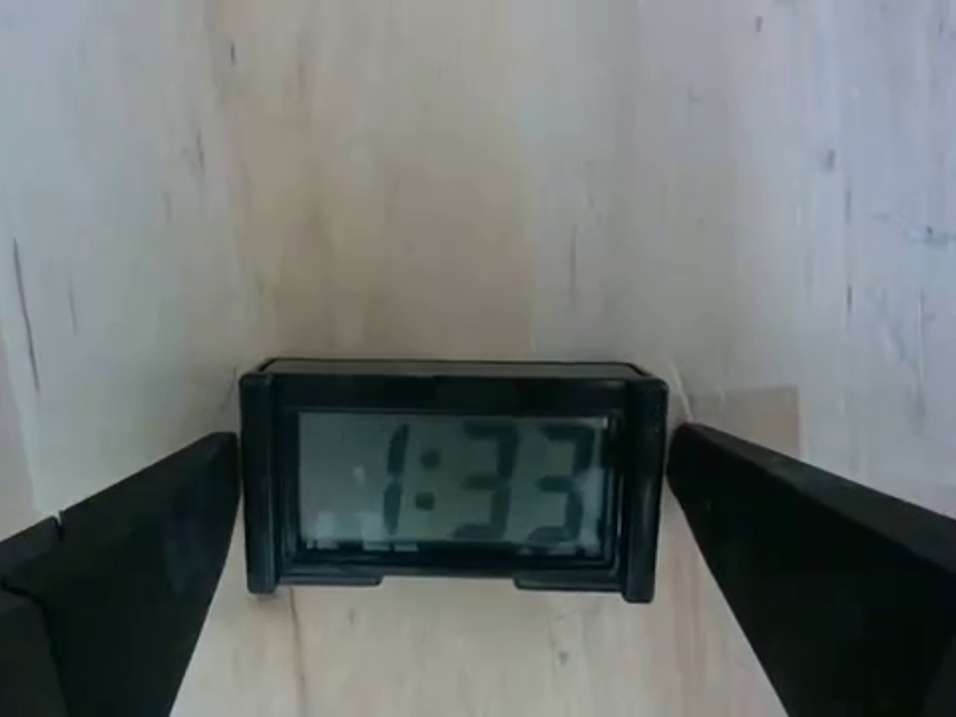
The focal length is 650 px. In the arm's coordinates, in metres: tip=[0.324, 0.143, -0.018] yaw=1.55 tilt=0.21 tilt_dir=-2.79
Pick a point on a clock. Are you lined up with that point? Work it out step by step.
Clock: pixel (451, 478)
Going straight down, the gripper lands at: (475, 462)
Gap right in the image ≈ -0.003 m
Gap up in the image ≈ 0.001 m
Image right, in the arm's axes = (cos(yaw), sin(yaw)) = (cos(1.55), sin(1.55)) = (0.021, 1.000)
Image up, in the arm's axes = (-sin(yaw), cos(yaw)) = (-1.000, 0.021)
Move = gap right · image right + gap up · image up = -0.003 · (0.021, 1.000) + 0.001 · (-1.000, 0.021) = (-0.001, -0.003) m
Goal = tip + move = (0.324, 0.143) + (-0.001, -0.003) = (0.323, 0.140) m
Distance to move = √((-0.001)² + (-0.003)²) = 0.003 m
Lined up (within 0.02 m)? 0.003 < 0.02, so yes
